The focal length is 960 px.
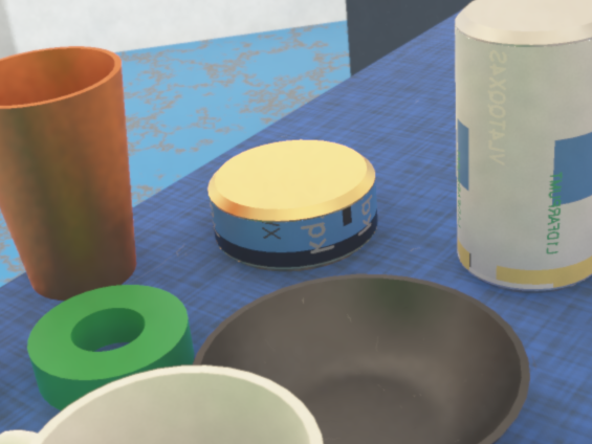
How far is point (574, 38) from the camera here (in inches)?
14.80

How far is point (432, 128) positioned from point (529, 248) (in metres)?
0.19

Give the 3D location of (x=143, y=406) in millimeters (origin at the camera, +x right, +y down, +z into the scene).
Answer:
(-42, 51, 266)

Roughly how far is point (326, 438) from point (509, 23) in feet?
0.58

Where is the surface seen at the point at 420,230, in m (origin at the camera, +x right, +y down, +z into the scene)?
(0.063, 0.005, 0.494)

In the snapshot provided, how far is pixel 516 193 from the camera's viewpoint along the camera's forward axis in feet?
1.34

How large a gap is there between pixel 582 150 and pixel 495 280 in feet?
0.24

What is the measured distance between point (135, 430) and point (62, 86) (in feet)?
0.83

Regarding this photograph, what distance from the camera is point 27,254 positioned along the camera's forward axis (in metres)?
0.46

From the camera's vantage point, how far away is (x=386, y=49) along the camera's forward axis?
8.416ft

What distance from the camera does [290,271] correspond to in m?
0.47

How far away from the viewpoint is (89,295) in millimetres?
433

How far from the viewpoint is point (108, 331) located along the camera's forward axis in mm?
428

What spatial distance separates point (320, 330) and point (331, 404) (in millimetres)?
37

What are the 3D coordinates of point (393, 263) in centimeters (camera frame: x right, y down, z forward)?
(4.7, 2.0, 46.9)

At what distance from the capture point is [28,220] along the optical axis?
0.44 metres

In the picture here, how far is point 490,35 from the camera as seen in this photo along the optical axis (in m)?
0.39
